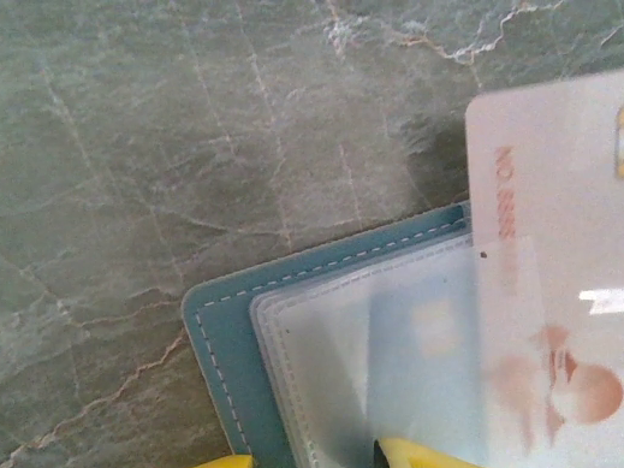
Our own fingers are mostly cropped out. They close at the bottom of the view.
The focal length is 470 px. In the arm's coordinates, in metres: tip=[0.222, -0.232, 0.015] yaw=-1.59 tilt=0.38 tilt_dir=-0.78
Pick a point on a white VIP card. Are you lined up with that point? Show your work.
White VIP card: at (584, 163)
Going straight down, the gripper lands at: (312, 462)
Gap right in the image ≈ 0.042 m
Gap up in the image ≈ 0.056 m
Image right, in the arm's axes = (cos(yaw), sin(yaw)) = (cos(-1.59), sin(-1.59)) = (-0.019, -1.000)
Image up, in the arm's axes = (-sin(yaw), cos(yaw)) = (1.000, -0.019)
Move = gap right × image right + gap up × image up = 0.042 × (-0.019, -1.000) + 0.056 × (1.000, -0.019) = (0.055, -0.043) m
Goal = tip + move = (0.222, -0.232) + (0.055, -0.043) = (0.277, -0.275) m
Distance to move = √(0.055² + (-0.043)²) = 0.070 m
Lined up (within 0.02 m)? 0.070 ≥ 0.02, so no
